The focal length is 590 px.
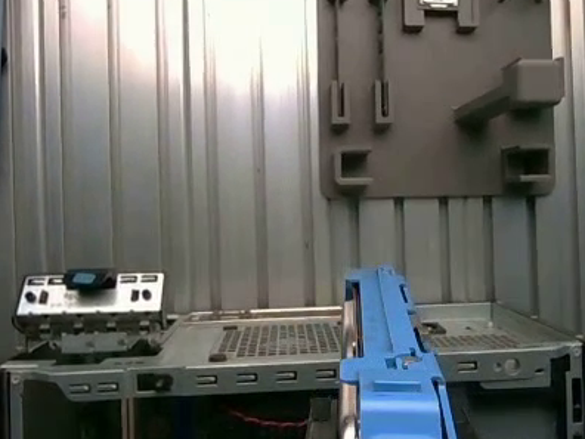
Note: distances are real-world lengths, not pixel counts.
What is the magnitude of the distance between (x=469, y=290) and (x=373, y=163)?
0.140 meters

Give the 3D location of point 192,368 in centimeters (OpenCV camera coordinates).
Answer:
(-5.4, 8.2, 33.1)

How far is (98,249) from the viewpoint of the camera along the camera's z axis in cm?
50.4

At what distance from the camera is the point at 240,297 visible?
19.82 inches

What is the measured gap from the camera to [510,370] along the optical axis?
33.4cm

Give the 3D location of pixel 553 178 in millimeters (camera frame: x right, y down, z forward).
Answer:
(213, -34, 461)

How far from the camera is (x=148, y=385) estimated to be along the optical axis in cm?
33.1

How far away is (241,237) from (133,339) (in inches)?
5.83

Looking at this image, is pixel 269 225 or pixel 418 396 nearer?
pixel 418 396

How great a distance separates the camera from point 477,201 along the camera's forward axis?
50.2 cm

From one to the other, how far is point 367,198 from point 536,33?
211mm

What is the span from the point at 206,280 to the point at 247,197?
0.078 metres

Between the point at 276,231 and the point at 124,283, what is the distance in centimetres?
15.8

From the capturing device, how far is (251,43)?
19.74 inches

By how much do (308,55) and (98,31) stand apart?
17.8 cm

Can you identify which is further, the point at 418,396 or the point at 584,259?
the point at 584,259

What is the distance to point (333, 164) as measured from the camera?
46.5cm

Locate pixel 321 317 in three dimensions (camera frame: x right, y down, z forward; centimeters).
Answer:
(2.3, 7.6, 46.1)

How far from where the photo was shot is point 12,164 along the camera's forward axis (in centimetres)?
50.2

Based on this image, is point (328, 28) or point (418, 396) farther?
point (328, 28)

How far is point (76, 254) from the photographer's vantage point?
504 mm
